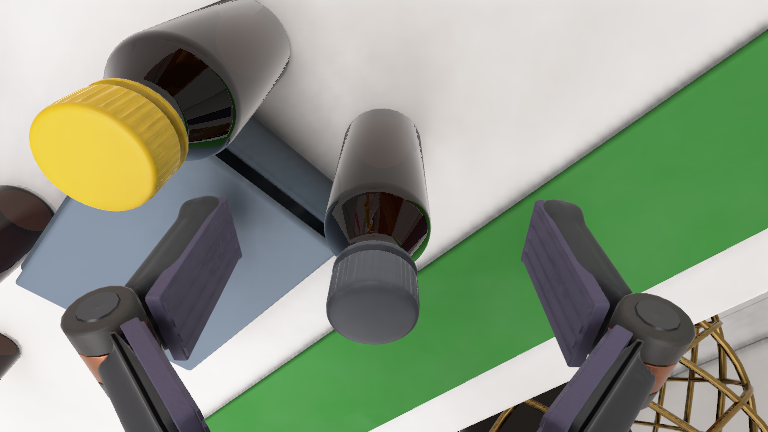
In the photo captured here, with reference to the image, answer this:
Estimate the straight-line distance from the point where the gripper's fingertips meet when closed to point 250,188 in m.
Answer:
0.05

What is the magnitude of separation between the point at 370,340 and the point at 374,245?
0.91 inches

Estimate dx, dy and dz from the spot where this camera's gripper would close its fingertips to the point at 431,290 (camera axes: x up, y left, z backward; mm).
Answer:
(-35, -26, -78)

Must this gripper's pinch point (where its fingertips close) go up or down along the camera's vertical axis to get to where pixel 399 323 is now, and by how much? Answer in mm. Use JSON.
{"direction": "down", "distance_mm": 21}

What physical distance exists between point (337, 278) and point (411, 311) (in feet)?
0.06

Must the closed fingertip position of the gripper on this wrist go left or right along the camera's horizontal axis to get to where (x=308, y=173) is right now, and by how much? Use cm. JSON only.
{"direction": "left", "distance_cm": 3.0}

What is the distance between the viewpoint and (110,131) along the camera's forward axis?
0.07 metres

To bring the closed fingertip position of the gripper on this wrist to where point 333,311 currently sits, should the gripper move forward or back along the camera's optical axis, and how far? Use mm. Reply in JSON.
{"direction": "back", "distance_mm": 42}

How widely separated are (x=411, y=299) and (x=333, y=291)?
18 millimetres

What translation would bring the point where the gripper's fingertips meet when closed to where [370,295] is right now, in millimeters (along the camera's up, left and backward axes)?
(-14, 2, 46)

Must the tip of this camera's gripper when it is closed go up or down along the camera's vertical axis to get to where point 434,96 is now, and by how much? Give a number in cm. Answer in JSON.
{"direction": "up", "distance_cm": 5.1}

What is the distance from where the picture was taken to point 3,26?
150 millimetres

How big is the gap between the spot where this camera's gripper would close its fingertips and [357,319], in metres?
0.05

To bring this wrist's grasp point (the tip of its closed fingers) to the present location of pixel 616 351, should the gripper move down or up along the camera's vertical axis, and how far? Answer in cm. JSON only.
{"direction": "down", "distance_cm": 2.3}

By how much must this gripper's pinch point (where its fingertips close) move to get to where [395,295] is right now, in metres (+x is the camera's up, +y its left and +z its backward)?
(-0.014, -0.004, 0.046)

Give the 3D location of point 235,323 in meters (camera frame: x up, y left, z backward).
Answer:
(-0.048, 0.066, -0.183)

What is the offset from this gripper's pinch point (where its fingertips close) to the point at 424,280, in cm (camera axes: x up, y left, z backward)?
(-2.9, -2.2, -7.4)

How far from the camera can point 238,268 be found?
16.4 cm

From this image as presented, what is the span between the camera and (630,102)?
16.1 centimetres

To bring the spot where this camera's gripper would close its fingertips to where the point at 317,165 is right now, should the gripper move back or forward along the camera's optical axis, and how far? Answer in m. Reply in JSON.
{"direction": "forward", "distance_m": 0.043}
